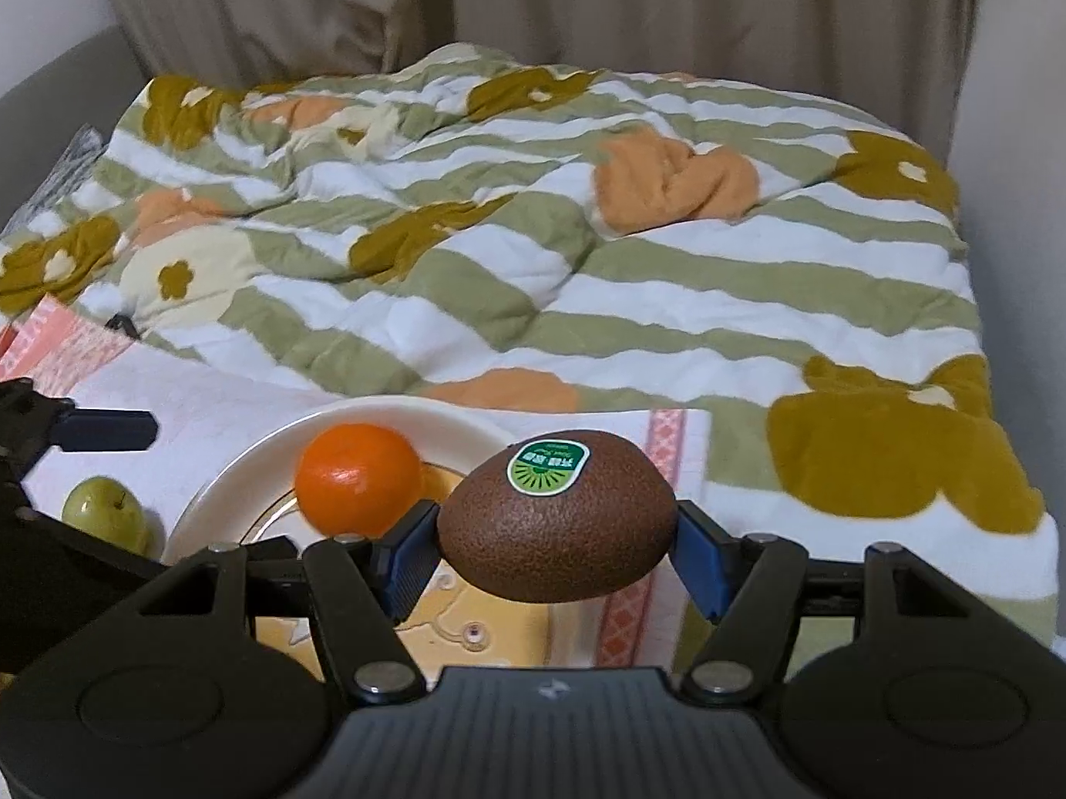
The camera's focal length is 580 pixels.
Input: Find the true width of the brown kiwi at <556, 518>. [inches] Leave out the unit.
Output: 1.5
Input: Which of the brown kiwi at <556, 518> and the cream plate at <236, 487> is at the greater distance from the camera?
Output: cream plate
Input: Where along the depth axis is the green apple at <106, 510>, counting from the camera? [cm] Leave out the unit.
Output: 22.8
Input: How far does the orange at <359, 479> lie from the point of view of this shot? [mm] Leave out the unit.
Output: 222
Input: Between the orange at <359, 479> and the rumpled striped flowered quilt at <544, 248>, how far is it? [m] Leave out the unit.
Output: 0.462
